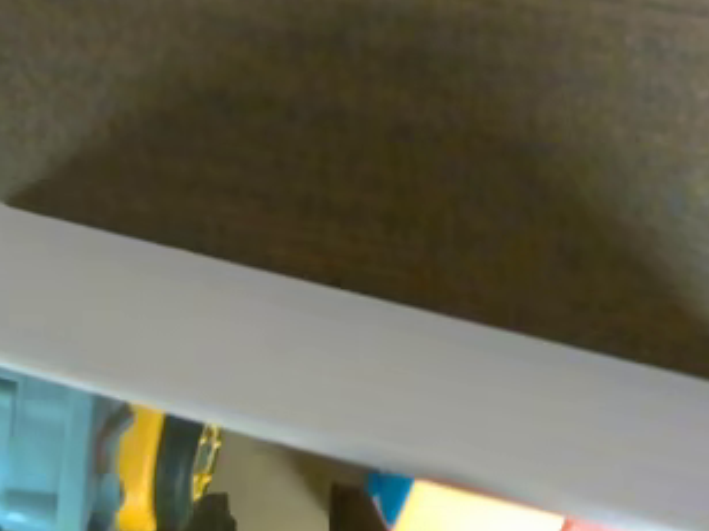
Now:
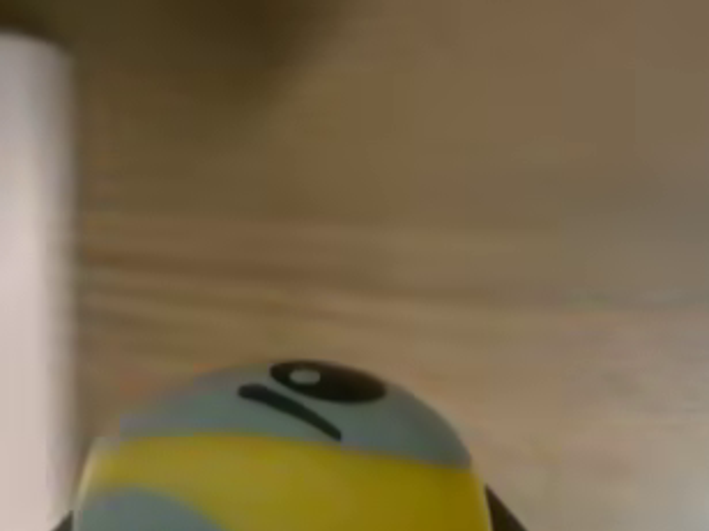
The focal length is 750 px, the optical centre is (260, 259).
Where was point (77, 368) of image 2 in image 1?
out of view
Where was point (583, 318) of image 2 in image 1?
out of view
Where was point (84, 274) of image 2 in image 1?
out of view
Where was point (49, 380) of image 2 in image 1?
out of view
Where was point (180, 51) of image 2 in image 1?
out of view
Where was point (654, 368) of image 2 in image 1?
out of view
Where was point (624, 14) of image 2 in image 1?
out of view
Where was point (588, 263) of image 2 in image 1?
out of view
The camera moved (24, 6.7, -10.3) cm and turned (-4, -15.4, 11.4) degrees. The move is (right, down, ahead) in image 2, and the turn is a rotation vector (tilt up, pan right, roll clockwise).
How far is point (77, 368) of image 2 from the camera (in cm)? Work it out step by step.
In image 1: out of view, so can't triangulate
Estimated depth ~ 24.3 cm
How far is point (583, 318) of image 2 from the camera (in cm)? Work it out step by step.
In image 1: out of view, so can't triangulate
Estimated depth ~ 18.1 cm
